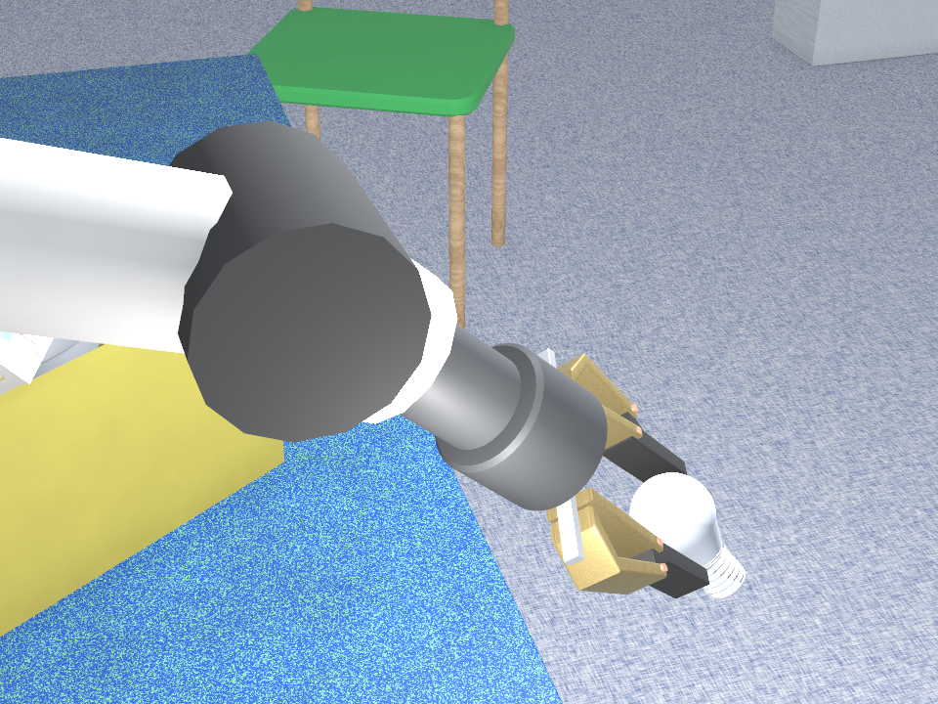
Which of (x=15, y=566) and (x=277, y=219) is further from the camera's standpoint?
(x=15, y=566)

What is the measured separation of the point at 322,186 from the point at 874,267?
7.701ft

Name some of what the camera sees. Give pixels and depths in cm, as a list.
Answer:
- bulb (688, 527): 75.4 cm

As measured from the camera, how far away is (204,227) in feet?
1.76

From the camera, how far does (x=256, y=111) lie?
5.715 feet

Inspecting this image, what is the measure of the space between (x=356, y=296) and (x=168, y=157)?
1144 mm

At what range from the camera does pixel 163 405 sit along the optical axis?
0.99 metres

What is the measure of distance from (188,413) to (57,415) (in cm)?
11.6

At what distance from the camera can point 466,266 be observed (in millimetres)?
2737

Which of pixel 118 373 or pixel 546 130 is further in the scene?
pixel 546 130

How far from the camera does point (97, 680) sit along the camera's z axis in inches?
35.83

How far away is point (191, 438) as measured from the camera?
1022mm

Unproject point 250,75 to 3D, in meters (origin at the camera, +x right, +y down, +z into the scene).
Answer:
(-0.291, -0.368, 1.849)

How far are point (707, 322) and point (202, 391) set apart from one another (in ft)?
6.86

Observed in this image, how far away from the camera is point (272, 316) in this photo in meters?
0.53

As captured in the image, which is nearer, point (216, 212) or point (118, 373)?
point (216, 212)

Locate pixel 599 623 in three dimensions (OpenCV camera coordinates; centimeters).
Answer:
(17.6, 36.6, 187.5)

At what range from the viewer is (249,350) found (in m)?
0.53
